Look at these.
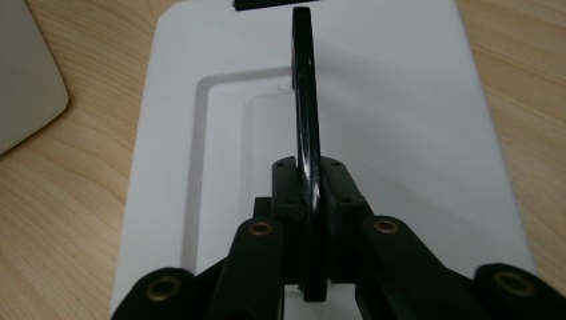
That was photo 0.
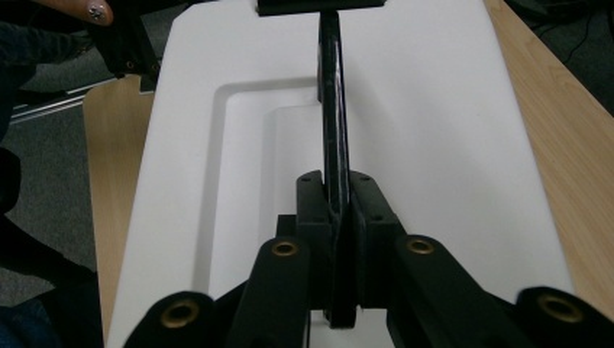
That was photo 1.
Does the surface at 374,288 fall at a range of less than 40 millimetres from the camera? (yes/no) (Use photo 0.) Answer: no
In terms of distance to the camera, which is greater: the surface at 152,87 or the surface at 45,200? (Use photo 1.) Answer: Of the surface at 152,87 and the surface at 45,200, the one farther from the camera is the surface at 45,200.
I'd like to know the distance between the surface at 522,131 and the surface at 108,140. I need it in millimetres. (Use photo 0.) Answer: The distance separating the surface at 522,131 and the surface at 108,140 is roughly 246 millimetres.
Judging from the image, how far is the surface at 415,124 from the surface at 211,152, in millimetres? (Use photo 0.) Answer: The distance separating the surface at 415,124 and the surface at 211,152 is roughly 115 millimetres.
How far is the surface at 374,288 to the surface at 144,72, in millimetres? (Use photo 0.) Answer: Measured point to point, the surface at 374,288 and the surface at 144,72 are 201 millimetres apart.
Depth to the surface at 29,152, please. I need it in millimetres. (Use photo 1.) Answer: The distance from the camera to the surface at 29,152 is 1148 millimetres.
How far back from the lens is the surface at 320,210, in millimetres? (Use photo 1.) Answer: In camera coordinates, the surface at 320,210 has a depth of 84 millimetres.
